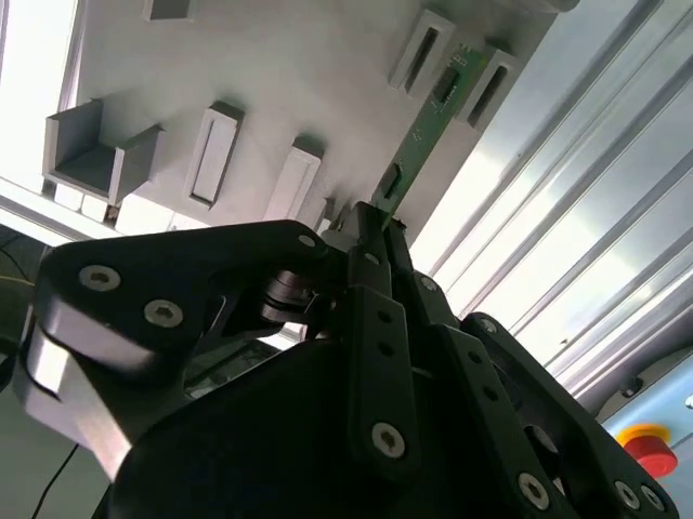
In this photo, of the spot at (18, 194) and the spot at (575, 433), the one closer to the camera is the spot at (575, 433).
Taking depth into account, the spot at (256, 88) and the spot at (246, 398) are 7.6 in apart.
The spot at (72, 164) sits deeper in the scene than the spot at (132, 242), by 5.6 in.
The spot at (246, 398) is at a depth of 2.7 in.
